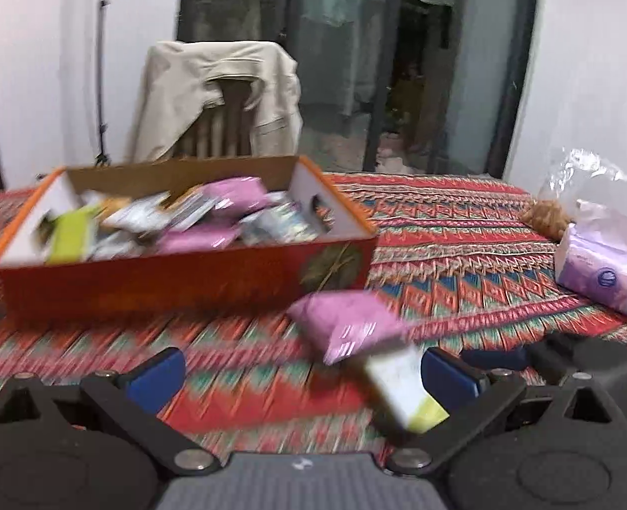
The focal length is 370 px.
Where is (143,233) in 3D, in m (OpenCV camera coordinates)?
(-0.163, -0.021, 0.334)

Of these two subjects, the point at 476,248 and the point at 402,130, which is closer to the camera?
the point at 476,248

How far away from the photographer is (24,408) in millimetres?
68

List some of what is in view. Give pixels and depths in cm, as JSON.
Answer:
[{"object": "bar", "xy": [402, 391], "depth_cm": 23.2}, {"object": "purple tissue pack", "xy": [602, 270], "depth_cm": 36.7}]

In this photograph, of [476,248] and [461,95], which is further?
[461,95]

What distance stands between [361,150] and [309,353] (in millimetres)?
2240

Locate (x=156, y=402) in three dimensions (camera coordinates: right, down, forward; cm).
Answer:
(-5.0, 4.7, 10.5)

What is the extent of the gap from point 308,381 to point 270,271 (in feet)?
0.297

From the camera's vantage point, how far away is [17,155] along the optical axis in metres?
1.017

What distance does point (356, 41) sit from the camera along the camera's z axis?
87.11 inches

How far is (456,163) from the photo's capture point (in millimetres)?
2459

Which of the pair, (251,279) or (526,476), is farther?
(251,279)

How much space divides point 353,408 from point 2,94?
4.557 feet

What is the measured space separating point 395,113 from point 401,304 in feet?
12.117

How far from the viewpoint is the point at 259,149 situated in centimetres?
120.9

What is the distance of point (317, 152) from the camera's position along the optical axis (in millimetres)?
2351

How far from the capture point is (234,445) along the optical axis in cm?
20.2

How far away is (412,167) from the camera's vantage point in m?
2.746
